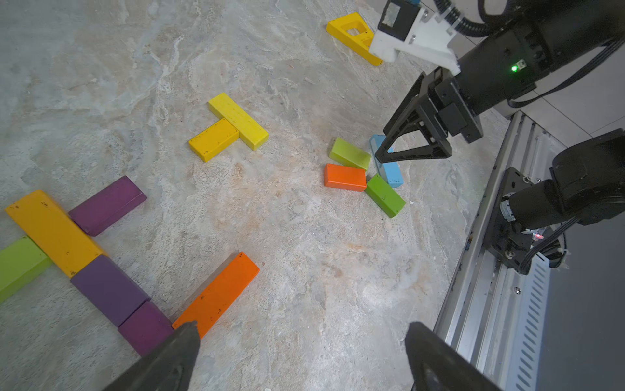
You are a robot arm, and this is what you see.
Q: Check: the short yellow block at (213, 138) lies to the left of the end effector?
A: Yes.
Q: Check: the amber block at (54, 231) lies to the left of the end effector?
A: Yes.
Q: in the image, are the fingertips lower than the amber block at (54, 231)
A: Yes.
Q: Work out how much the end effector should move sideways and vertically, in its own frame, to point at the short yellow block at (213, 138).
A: 115 mm left and 33 mm up.
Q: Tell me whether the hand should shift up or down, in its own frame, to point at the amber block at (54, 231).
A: Down.
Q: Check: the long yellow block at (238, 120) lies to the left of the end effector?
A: Yes.
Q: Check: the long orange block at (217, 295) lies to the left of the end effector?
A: Yes.
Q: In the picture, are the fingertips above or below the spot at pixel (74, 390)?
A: Above.
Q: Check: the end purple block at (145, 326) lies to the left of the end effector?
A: Yes.
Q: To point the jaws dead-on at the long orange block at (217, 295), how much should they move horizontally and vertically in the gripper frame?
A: 84 mm left and 83 mm down.
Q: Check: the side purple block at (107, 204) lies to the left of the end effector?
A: Yes.
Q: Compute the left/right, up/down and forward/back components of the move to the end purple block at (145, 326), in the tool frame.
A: 139 mm left, 88 mm down and 64 mm forward.
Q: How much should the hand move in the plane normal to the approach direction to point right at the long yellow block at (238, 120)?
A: 89 mm left and 50 mm up.
